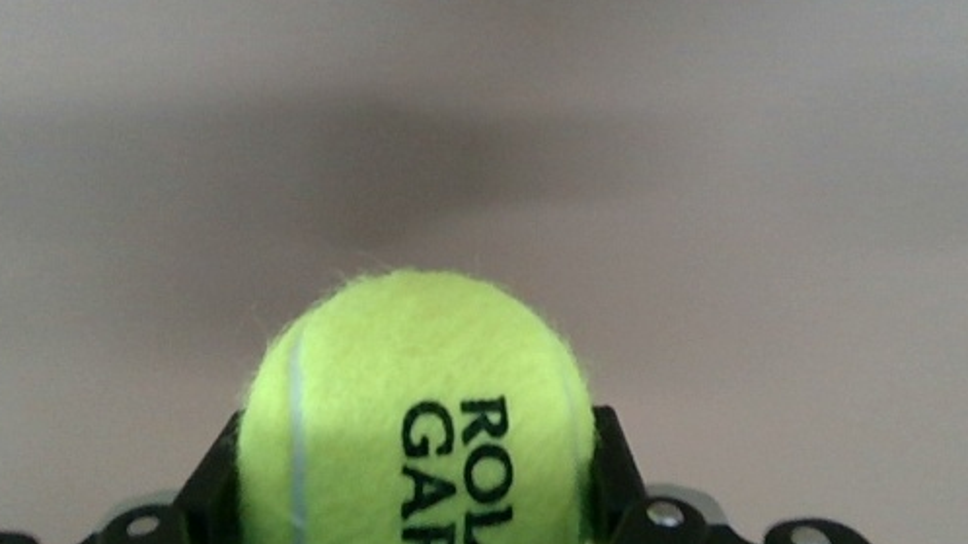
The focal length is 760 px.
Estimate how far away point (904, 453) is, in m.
0.331
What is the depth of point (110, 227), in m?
0.350
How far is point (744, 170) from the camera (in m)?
0.286
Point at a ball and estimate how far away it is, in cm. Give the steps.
Location: (419, 422)
Opposite edges: (238, 449), (591, 449)
Size in the image = 591 - 238 = 353 px
Actual size ≈ 6.2 cm
Depth = focal length * actual size / size in the image = 760 * 6.2 / 353 = 13.3 cm
